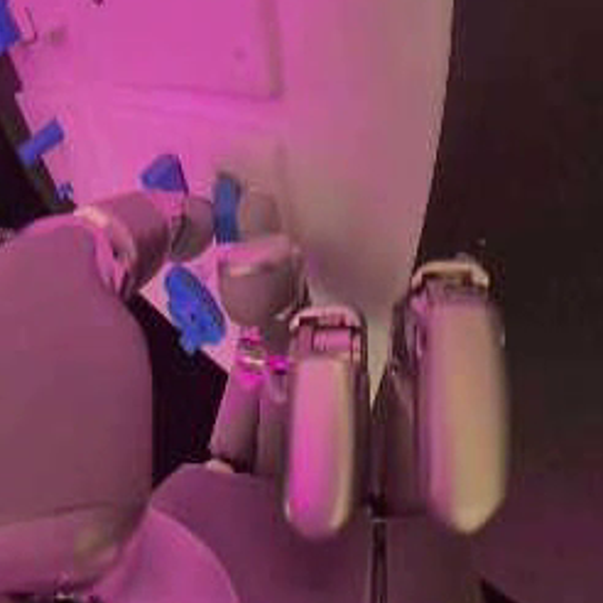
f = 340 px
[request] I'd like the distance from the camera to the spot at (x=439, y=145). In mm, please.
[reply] 97
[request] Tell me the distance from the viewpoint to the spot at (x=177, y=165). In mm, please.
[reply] 162
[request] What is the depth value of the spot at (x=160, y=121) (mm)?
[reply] 152
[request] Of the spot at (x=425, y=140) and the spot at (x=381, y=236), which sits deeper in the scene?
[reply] spot at (x=381, y=236)
